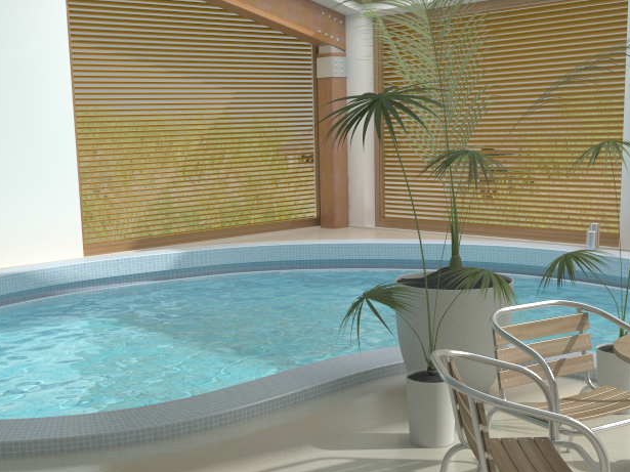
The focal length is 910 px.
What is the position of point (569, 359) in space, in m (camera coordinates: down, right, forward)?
(0.54, 1.11, 3.99)

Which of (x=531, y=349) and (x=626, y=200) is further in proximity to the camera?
(x=626, y=200)

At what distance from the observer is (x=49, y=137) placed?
10618mm

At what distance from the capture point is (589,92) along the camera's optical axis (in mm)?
11209

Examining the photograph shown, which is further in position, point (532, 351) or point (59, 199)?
point (59, 199)

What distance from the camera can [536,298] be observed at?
9.22 meters

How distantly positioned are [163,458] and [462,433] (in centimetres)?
158

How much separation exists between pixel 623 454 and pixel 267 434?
5.52ft

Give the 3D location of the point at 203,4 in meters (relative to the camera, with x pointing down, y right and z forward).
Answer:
(-3.16, -1.53, 12.59)

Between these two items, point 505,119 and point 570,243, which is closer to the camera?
point 570,243

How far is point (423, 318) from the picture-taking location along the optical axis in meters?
4.93

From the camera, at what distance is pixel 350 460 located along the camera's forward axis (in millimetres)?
4150

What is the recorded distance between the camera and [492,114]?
40.2 ft

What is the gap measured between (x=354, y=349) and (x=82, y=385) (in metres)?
2.18

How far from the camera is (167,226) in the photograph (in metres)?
18.6

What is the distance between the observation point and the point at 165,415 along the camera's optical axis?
181 inches

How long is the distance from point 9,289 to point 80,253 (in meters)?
1.60

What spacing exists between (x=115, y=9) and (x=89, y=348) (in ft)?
18.7

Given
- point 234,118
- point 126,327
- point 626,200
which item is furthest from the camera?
point 234,118

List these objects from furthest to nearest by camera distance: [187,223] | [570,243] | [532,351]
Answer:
[187,223]
[570,243]
[532,351]

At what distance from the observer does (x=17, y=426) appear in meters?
4.46

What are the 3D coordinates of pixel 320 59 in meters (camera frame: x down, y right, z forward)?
(-2.54, 0.07, 13.38)

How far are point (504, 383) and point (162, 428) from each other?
1724mm
